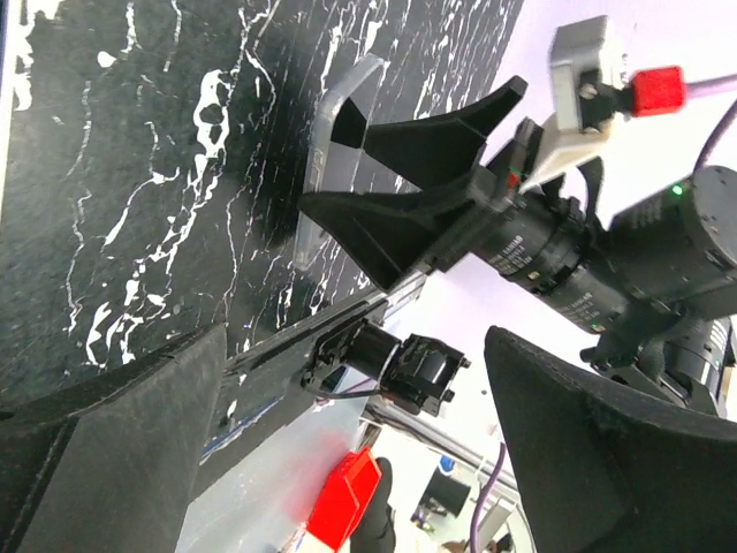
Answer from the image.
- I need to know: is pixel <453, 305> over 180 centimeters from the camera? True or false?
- False.
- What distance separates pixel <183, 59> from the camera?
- 0.200 meters.
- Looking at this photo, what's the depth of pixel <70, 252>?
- 0.192 meters.
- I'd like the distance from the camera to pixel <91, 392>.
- 0.088 meters.
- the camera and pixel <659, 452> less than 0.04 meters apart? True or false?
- False.
